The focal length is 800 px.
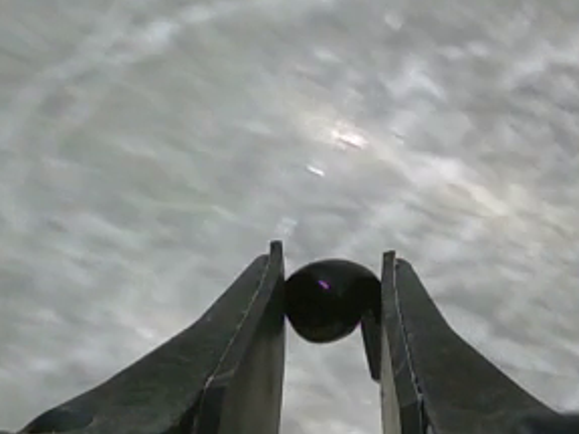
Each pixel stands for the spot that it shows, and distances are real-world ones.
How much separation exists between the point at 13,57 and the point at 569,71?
0.29 metres

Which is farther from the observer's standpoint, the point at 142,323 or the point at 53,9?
the point at 53,9

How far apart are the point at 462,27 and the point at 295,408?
0.915ft

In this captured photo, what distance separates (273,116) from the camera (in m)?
0.36

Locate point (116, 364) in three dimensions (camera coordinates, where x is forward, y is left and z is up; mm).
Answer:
(374, 78, -67)

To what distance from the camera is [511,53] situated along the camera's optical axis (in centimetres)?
32.0

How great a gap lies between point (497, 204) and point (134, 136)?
0.18 metres

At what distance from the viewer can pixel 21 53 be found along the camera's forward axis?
1.431ft

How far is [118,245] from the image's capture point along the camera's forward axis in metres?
0.39

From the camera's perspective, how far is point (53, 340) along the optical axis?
1.284 ft

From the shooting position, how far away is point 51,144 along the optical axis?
415mm

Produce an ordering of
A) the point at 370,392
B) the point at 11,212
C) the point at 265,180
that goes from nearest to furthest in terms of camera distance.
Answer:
the point at 370,392 < the point at 265,180 < the point at 11,212

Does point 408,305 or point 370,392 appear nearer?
point 370,392

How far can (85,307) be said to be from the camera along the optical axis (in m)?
0.39

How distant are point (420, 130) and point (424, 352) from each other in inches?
9.55

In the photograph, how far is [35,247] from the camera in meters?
0.41

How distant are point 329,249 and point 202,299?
64 mm

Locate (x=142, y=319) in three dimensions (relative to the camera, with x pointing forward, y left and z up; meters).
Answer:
(0.373, 0.067, -0.047)

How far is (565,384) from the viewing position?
289 mm

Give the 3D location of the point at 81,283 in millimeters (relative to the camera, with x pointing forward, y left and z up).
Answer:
(391, 98, -31)

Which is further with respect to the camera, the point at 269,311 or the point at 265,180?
the point at 265,180

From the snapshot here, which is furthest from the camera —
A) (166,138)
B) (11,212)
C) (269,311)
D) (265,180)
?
(11,212)
